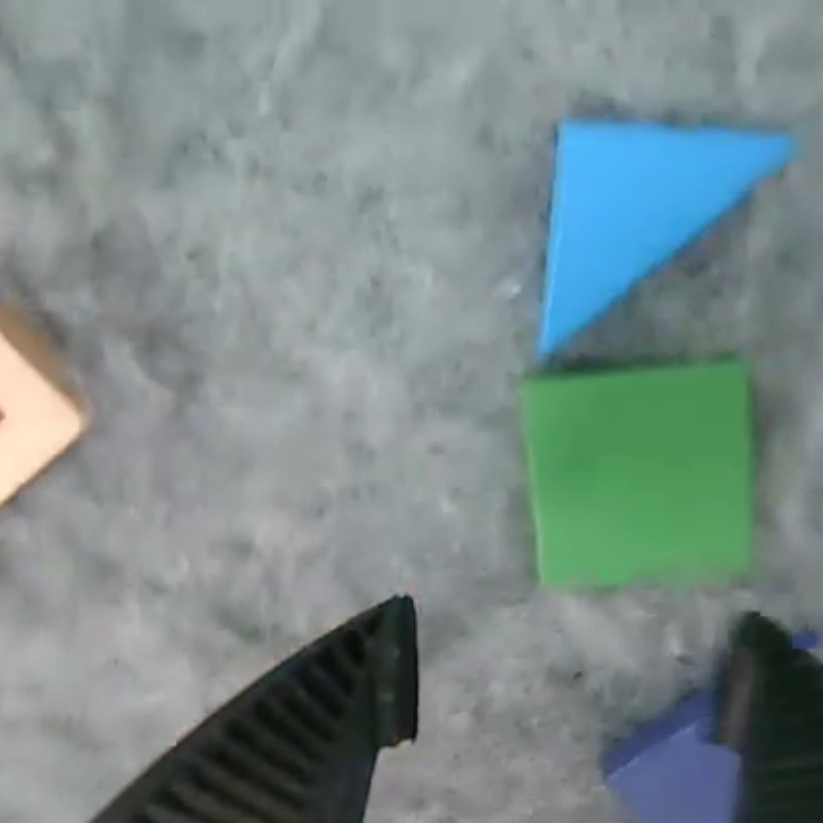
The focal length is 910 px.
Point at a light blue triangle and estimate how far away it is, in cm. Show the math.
Pixel: (631, 201)
Opposite edges: (564, 123), (671, 255)
Size in the image = sqrt((671 - 564)^2 + (255 - 123)^2) = 170 px
Actual size: about 2.5 cm
Depth = focal length * actual size / size in the image = 910 * 2.5 / 170 = 13.4 cm
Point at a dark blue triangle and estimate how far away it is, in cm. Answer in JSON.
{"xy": [682, 787], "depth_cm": 17.9}
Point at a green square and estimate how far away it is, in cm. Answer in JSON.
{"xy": [639, 473], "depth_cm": 15.1}
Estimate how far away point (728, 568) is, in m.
0.158
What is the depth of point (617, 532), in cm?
15.5
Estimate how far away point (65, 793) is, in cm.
18.6
